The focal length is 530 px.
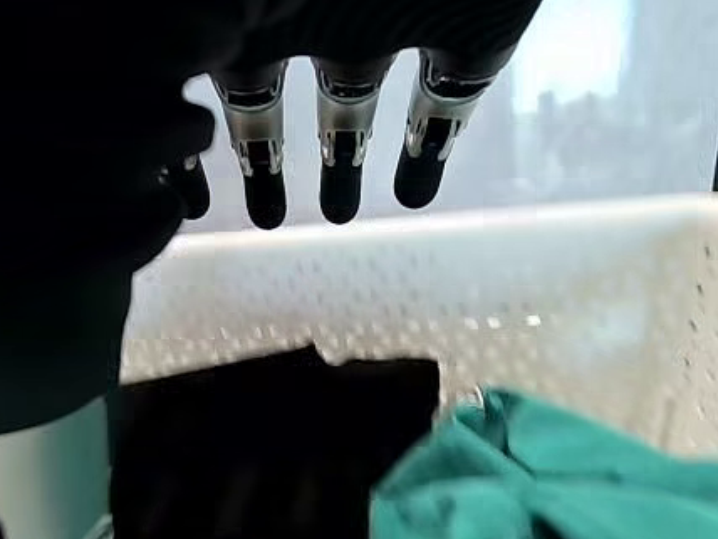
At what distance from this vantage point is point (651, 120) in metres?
0.505

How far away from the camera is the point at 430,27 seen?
7.6cm

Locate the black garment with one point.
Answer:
(265,464)

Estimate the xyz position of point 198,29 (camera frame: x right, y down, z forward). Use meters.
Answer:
(-0.015, -0.022, 0.052)

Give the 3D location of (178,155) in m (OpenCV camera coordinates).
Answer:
(-0.020, -0.013, 0.060)

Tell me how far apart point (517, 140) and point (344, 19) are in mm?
468

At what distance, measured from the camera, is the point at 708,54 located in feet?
1.610

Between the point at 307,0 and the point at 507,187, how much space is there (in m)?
0.474

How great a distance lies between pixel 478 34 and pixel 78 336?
0.220 feet

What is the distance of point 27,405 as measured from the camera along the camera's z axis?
6.0 cm

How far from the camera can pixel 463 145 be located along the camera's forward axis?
50.9 cm

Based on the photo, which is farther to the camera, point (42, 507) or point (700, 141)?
point (700, 141)

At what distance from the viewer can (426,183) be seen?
0.585 ft

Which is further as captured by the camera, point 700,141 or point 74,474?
point 700,141

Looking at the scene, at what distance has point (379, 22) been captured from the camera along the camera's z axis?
0.073 m

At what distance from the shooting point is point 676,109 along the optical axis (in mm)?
502

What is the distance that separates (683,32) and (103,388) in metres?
0.547
